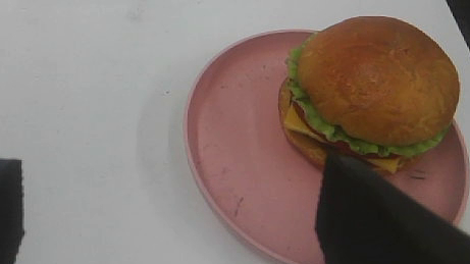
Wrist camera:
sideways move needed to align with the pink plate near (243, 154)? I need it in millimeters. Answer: Looks like 60 mm right.
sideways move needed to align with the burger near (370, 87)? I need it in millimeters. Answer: Looks like 129 mm right.
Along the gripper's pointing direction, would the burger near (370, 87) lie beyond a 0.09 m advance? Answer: Yes.
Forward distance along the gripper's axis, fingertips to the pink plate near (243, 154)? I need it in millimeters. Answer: 239 mm forward.
